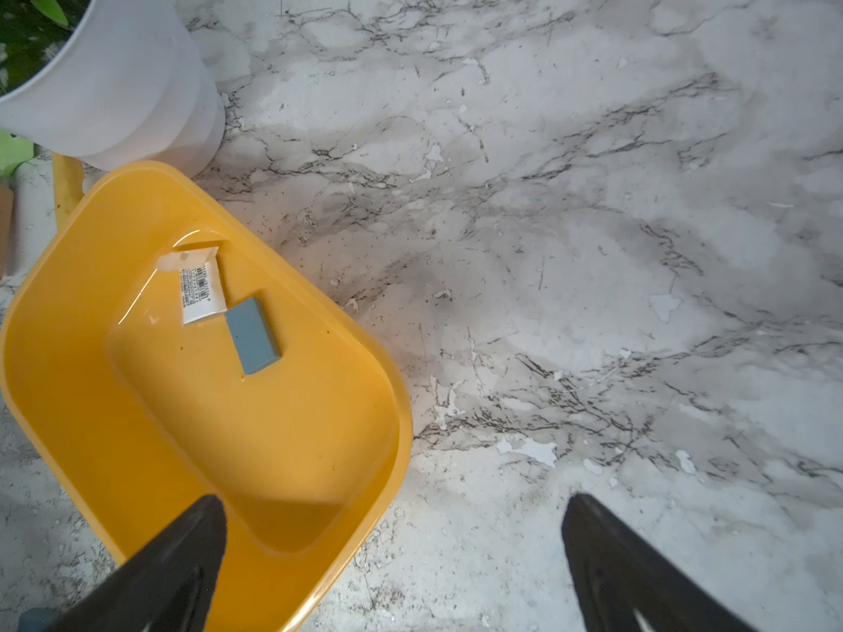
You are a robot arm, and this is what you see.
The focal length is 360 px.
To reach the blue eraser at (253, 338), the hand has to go left.
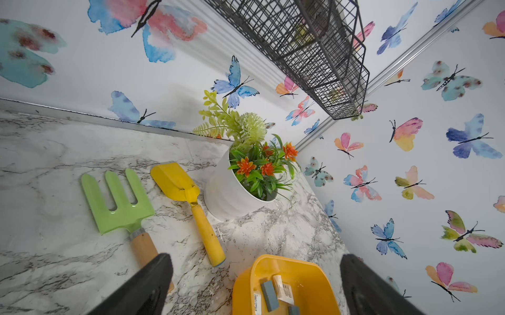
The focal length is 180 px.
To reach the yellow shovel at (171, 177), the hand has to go left.
